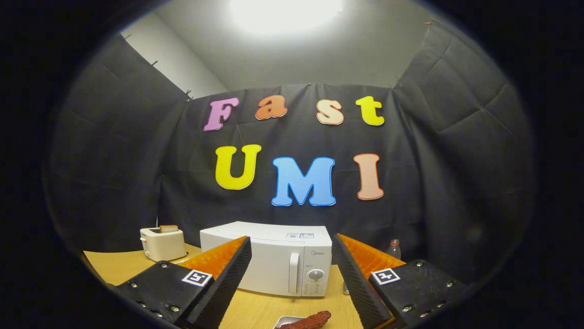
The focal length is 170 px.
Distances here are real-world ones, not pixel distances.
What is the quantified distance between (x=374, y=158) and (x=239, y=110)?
39.17 inches

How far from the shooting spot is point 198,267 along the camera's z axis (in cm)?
7.4

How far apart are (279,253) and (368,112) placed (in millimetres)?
1087

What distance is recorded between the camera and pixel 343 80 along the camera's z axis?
2200mm

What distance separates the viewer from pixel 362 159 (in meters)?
0.90

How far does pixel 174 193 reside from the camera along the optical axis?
90.3cm

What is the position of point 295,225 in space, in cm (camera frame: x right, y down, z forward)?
(1.5, 36.0, 80.7)

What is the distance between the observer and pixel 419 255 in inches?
22.60

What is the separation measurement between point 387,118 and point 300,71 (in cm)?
176.4

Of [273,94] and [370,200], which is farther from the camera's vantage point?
[273,94]

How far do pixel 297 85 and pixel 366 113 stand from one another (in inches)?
22.92

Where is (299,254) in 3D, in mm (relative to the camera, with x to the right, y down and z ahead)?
(18, 263, 363)

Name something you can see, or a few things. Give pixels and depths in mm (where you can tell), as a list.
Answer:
- wooden table (258,312)
- cream toaster (162,243): 448 mm
- round knob (315,275): 337 mm
- white microwave (280,259): 367 mm
- small clear bottle (393,248)

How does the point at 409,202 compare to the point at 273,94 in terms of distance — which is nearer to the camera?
the point at 409,202

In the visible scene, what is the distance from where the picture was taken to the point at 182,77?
1465mm

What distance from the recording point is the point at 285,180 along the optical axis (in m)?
0.89

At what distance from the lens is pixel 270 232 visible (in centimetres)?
50.8
